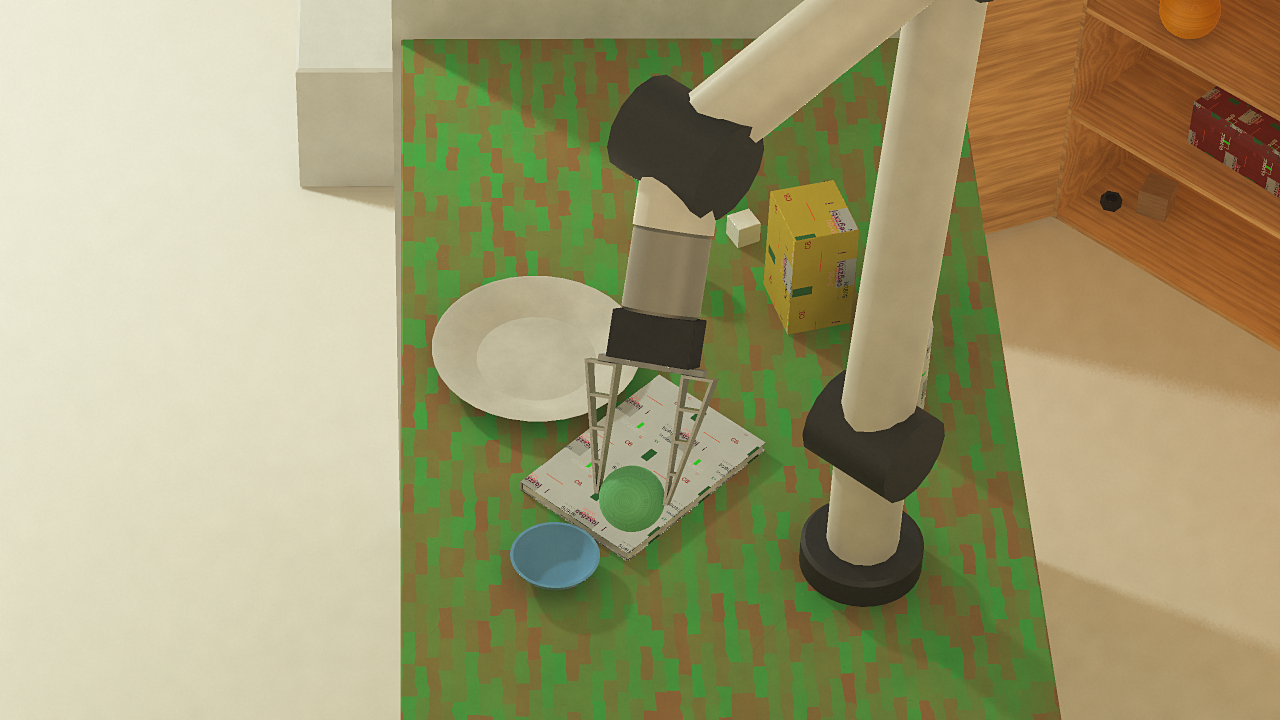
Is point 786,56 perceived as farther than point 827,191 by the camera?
No

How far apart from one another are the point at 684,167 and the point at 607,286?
0.786 meters

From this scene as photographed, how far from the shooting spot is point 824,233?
12.775 ft

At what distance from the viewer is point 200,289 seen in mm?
5139

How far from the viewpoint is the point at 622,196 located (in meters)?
4.119

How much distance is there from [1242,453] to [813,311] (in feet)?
3.915

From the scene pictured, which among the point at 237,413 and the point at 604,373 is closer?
the point at 604,373

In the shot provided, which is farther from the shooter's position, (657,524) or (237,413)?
(237,413)

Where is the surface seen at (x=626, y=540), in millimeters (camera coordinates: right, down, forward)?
(-13, 174, 3746)

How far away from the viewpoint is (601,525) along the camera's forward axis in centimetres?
375.9

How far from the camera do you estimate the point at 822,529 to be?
146.94 inches

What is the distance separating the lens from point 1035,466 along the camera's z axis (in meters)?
4.953

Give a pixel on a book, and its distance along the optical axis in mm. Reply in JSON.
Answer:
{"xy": [649, 450], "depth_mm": 3834}

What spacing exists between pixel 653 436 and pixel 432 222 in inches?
15.52

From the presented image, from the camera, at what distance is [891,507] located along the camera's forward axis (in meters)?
3.653

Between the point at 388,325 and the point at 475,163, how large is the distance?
978 mm

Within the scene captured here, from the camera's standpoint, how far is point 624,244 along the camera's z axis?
4.065m

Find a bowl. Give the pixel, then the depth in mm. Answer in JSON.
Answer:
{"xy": [555, 555], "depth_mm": 3739}

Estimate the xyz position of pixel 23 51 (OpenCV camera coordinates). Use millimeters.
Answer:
(-868, -434, 5476)
